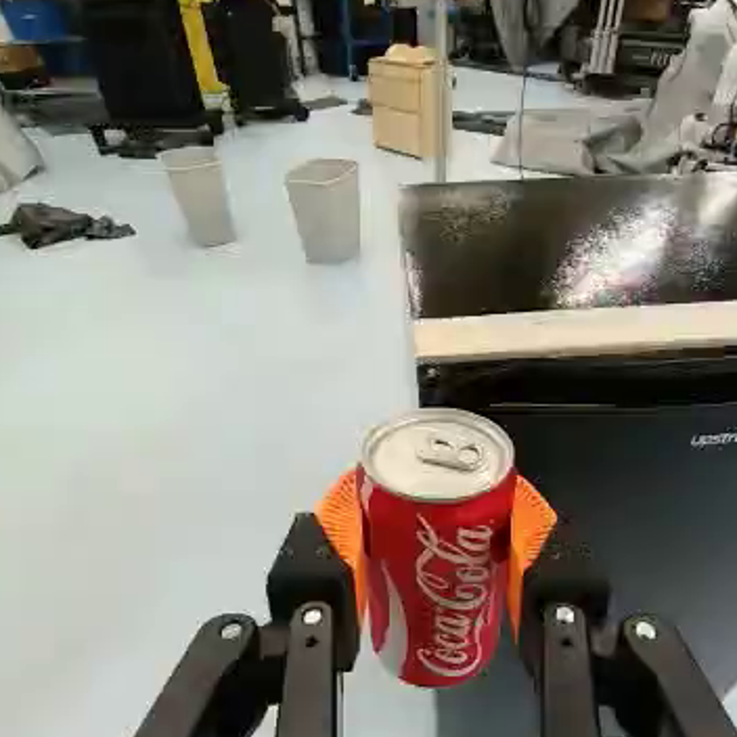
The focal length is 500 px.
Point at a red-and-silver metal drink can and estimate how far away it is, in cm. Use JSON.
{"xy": [438, 465], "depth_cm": 18.5}
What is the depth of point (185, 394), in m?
1.570
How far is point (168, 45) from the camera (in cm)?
336.5
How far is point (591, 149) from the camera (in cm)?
344.6
